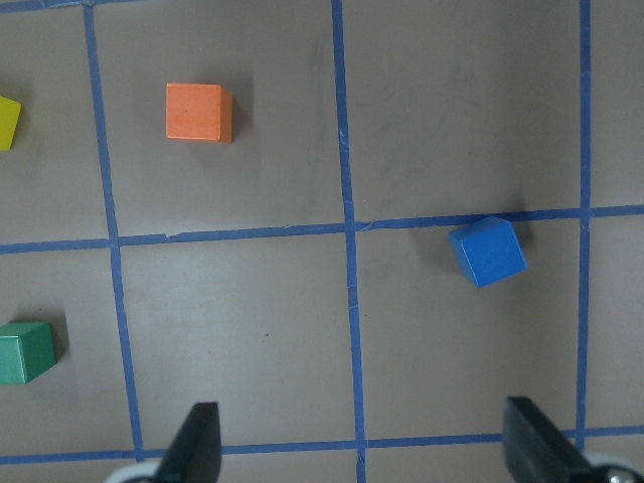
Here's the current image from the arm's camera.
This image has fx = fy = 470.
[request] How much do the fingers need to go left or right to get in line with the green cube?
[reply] left 30.5cm
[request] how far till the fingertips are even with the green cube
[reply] around 29.0cm
